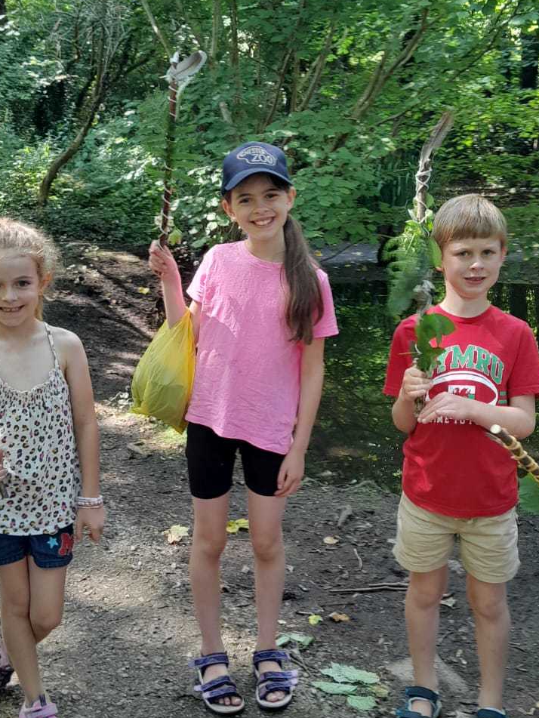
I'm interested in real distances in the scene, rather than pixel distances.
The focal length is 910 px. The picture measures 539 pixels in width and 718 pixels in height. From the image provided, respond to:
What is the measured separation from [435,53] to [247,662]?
4.04m

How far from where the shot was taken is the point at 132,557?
4154 millimetres

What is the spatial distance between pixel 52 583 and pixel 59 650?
2.79 ft

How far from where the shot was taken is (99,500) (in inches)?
105

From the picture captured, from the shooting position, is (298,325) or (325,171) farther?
(325,171)

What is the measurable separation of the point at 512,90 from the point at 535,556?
12.3 ft

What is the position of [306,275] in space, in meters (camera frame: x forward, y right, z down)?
(2.77, 0.12, -0.26)

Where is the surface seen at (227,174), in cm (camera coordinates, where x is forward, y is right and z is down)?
(281, -13, -58)

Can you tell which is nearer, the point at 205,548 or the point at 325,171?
the point at 205,548

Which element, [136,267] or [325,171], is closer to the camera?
[325,171]

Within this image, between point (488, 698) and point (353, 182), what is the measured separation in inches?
136

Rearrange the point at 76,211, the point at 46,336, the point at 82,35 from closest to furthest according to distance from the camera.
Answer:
the point at 46,336 → the point at 76,211 → the point at 82,35

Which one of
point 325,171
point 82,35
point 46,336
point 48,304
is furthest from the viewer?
point 82,35

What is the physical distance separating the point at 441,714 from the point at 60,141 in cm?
1181

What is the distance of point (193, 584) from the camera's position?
3.02 meters

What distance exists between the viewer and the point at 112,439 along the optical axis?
565 centimetres

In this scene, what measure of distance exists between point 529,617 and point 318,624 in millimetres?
921

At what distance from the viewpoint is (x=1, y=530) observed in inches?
100

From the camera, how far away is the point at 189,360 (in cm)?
281

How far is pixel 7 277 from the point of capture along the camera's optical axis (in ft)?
8.16

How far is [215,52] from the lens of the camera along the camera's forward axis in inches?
256

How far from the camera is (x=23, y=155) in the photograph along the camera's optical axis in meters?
11.7

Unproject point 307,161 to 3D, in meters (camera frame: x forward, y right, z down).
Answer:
(6.07, 0.26, -1.33)
